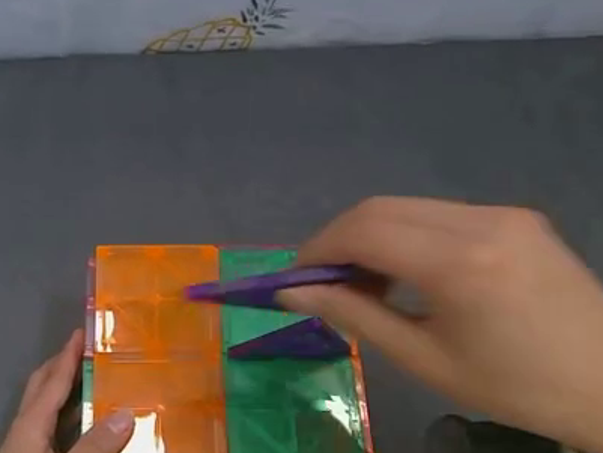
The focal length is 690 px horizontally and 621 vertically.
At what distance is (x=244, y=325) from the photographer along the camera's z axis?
16.42 inches

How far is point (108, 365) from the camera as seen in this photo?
38.7cm

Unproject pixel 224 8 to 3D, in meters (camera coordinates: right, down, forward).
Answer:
(-0.064, -0.197, 0.598)

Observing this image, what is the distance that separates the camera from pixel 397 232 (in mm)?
258

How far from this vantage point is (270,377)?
16.14 inches

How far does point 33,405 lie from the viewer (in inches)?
14.70

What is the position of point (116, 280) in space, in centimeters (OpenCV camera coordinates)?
(-10.9, 3.5, 40.8)

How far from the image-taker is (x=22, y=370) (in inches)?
17.66

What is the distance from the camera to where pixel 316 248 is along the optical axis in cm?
27.9

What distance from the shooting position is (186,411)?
382 mm

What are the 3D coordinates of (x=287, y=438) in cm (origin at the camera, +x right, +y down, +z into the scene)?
(-0.6, 13.2, 38.9)

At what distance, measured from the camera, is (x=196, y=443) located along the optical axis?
37.1 centimetres
